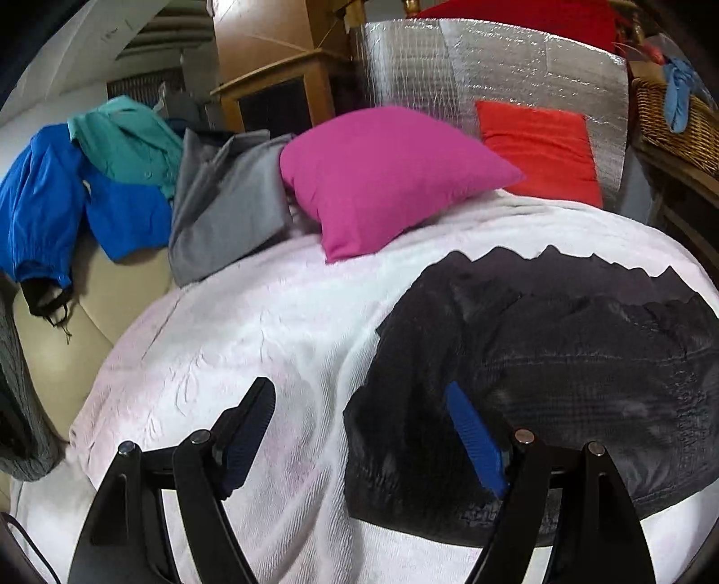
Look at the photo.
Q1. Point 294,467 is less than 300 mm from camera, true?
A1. yes

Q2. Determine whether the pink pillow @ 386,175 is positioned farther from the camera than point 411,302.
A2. yes

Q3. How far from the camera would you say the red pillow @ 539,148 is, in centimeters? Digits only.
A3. 58

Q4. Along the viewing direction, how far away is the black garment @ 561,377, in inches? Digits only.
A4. 6

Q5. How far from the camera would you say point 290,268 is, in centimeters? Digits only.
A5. 43

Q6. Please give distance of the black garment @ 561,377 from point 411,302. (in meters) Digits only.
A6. 0.14

